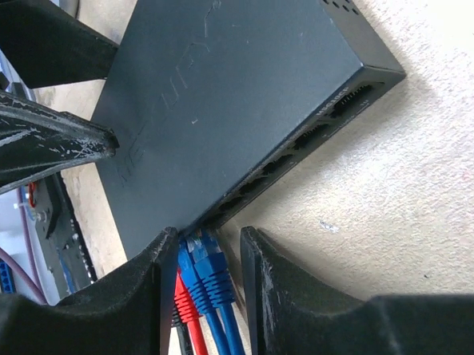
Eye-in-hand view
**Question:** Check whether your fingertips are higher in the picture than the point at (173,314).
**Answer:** yes

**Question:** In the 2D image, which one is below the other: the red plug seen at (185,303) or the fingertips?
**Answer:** the red plug seen at (185,303)

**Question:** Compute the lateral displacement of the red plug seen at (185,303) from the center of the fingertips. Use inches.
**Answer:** 0.5 in to the left

